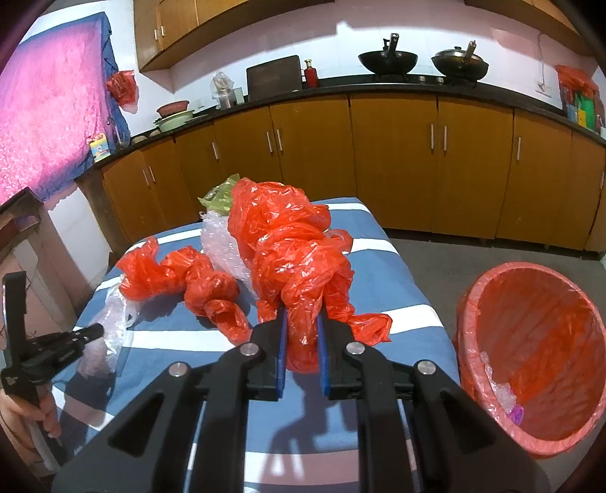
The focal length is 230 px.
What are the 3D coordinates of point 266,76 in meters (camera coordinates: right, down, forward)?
(-0.248, -1.206, 1.303)

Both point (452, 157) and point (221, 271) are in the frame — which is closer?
point (221, 271)

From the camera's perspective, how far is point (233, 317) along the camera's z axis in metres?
0.22

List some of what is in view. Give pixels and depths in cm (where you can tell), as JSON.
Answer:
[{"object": "green wrapper", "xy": [220, 197], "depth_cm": 33.4}, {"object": "red bin", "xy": [530, 357]}]

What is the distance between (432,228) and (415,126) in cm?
51.1

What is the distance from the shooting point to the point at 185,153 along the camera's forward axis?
4.292ft

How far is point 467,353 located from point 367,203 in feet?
3.28

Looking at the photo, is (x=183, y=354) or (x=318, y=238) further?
(x=183, y=354)

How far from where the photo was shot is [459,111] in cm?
66.5

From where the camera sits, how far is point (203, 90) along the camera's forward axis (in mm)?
1565

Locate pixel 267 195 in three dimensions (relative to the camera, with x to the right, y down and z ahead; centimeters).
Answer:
(-2.1, -3.3, 14.2)

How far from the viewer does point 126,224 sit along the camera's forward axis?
3.552ft

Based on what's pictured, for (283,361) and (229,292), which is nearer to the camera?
(283,361)

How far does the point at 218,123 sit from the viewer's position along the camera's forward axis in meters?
1.11

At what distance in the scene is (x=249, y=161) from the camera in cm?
118.5

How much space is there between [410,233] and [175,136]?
1.58 meters

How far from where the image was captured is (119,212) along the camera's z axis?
1025 mm

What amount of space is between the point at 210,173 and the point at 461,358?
1.49 metres
